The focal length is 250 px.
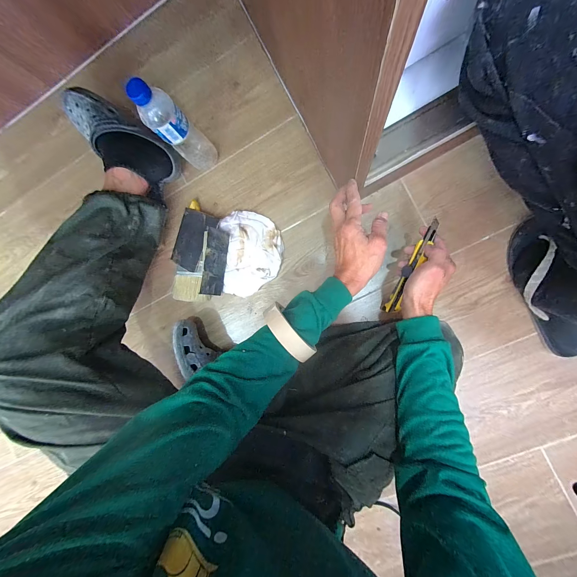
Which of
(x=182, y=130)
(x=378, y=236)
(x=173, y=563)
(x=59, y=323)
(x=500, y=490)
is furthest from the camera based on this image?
(x=500, y=490)

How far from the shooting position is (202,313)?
568 mm

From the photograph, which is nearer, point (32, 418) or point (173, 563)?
point (173, 563)

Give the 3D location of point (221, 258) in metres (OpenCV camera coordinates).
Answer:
(-0.140, -0.064, 0.519)

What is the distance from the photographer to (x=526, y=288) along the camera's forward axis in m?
0.435

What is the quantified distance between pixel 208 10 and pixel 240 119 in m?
0.245

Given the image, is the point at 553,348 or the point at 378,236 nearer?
the point at 378,236

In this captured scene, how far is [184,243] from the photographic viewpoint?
21.28 inches

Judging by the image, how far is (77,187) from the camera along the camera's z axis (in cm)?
62.0

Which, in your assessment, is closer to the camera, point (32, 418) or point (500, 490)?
point (32, 418)

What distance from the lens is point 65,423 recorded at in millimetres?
352

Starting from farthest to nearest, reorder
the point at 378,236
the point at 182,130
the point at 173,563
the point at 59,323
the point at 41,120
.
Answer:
1. the point at 41,120
2. the point at 182,130
3. the point at 59,323
4. the point at 378,236
5. the point at 173,563

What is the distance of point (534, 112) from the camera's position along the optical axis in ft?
0.801

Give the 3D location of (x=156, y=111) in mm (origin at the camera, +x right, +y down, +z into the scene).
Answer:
(-206, -277, 389)

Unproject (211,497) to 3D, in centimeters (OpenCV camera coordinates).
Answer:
(-8.7, 23.7, 28.2)

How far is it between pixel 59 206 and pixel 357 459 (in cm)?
87.9

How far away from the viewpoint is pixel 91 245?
0.425m

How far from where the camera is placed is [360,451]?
37.9cm

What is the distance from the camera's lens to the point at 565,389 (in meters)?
0.449

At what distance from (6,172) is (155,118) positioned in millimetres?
550

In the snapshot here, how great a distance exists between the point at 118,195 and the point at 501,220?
2.315 feet

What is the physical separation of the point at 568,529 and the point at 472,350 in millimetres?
356

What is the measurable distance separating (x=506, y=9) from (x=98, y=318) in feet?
2.162
